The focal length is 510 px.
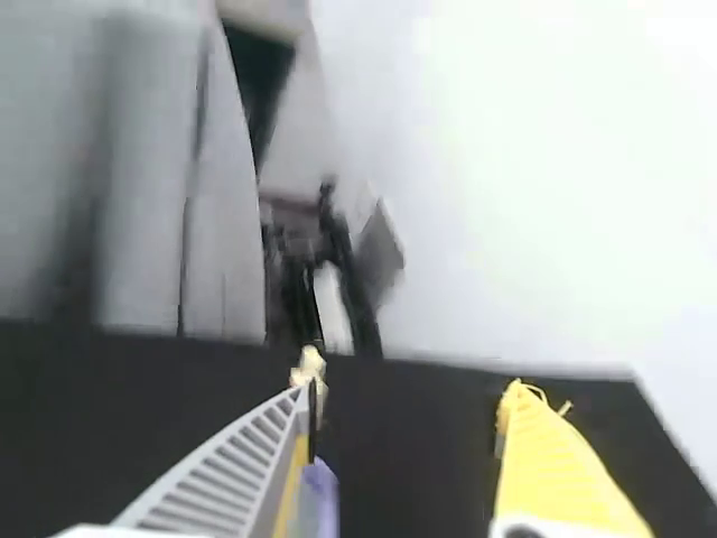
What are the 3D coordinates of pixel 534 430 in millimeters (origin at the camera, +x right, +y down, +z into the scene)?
(37, 32, 99)

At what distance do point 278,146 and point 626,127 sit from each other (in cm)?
119.7

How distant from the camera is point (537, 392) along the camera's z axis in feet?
2.02

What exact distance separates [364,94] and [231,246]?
1184 mm

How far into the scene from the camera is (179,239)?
0.57 meters

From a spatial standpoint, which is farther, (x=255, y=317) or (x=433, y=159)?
(x=433, y=159)

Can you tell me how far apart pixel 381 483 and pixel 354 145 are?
1434mm

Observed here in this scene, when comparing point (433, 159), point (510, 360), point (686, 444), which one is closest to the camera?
point (686, 444)

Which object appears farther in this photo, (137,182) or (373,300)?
(373,300)

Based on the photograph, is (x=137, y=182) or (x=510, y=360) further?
(x=510, y=360)

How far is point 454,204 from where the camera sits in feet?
3.89

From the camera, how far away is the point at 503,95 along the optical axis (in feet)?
3.54

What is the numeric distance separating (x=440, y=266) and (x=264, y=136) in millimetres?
872

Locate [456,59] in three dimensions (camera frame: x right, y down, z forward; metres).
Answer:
(0.273, -0.506, 1.258)

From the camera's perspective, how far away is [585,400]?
64.8 cm

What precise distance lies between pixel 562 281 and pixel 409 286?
491mm

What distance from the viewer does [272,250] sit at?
1.74 metres

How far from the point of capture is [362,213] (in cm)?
162.3

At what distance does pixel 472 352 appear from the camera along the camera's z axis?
105.8 centimetres

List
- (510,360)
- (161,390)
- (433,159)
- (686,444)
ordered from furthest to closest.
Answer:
(433,159)
(510,360)
(686,444)
(161,390)

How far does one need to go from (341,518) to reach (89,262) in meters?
0.42

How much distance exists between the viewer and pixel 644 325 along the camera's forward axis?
0.73 m

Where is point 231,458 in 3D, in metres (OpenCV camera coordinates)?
(-0.021, 0.035, 0.092)
